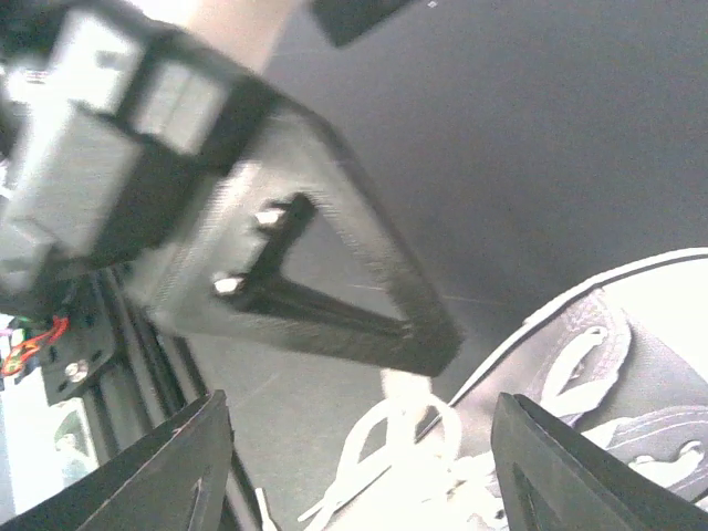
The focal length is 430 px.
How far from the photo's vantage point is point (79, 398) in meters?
0.317

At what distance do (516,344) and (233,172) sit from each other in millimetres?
148

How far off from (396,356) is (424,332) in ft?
0.034

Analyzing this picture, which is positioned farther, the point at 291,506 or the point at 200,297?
the point at 291,506

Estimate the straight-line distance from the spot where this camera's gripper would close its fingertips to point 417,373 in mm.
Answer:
32

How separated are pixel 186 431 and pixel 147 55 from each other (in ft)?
0.225

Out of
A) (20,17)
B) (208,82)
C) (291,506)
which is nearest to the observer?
(208,82)

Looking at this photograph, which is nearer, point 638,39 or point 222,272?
point 222,272

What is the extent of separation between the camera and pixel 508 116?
0.274 metres

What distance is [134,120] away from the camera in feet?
0.274

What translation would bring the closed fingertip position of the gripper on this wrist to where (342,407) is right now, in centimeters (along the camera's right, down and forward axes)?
(-0.7, 4.5, 14.5)

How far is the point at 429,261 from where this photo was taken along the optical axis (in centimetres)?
25.5

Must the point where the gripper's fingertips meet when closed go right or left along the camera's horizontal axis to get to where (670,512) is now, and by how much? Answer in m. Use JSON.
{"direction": "right", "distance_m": 0.034}

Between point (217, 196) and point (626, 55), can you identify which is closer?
point (217, 196)

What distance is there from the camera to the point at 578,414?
6.09 inches

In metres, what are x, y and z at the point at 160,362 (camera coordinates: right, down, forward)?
(-0.134, 0.068, 0.306)

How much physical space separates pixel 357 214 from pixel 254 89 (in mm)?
37

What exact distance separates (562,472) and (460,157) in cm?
23.8

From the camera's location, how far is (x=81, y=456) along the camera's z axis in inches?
11.54

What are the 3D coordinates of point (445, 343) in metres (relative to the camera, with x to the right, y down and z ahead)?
(0.027, 0.021, 0.120)

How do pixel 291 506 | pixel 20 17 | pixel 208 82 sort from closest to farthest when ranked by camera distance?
pixel 208 82 → pixel 20 17 → pixel 291 506

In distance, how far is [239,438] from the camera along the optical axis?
25.7 centimetres

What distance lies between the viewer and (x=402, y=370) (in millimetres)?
122

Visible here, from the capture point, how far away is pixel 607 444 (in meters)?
0.149

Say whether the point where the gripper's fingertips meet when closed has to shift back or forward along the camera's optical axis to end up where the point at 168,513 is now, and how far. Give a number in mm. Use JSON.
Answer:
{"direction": "back", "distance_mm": 28}

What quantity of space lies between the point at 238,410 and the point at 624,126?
0.280m

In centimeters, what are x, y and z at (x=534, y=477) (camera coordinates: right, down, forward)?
(3.2, 3.7, 7.5)
